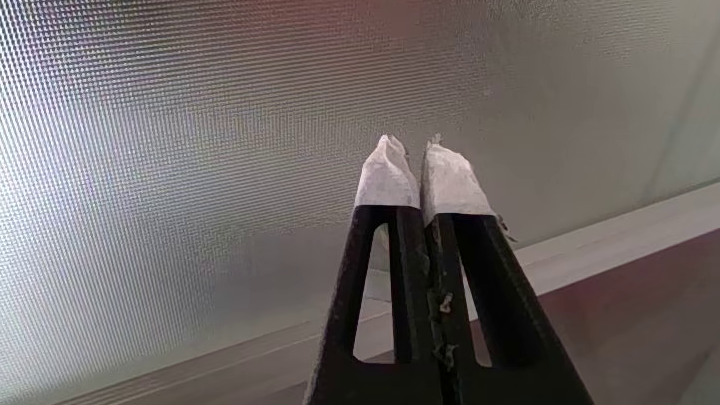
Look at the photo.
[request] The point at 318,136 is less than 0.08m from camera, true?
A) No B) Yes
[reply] A)
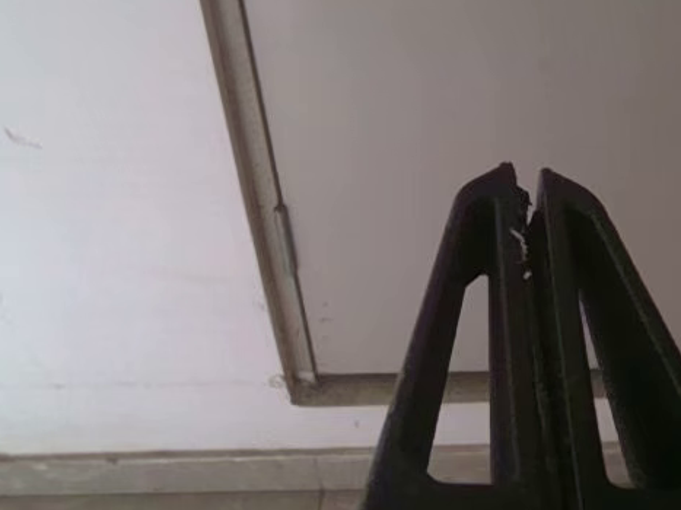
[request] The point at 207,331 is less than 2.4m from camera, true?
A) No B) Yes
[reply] B)
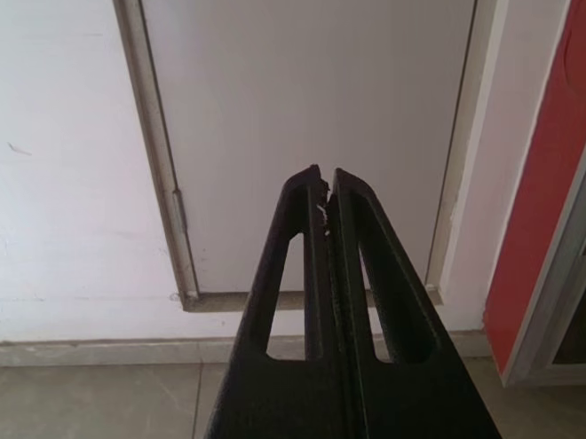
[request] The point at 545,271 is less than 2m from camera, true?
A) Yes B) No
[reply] A)
